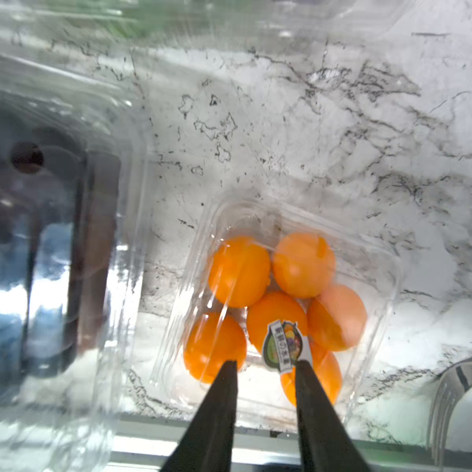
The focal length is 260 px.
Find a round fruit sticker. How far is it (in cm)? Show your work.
Location: (286, 345)
Edge pixels: (262, 354), (306, 336)
Span in the image = √((306 − 262)² + (354 − 336)²) = 48 px
Actual span ≈ 2.4 cm
Depth = focal length × actual span / span in the image = 260 × 2.4 / 48 = 13.0 cm
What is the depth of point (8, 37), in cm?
12.7
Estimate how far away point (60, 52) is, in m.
0.131
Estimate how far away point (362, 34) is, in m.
0.151
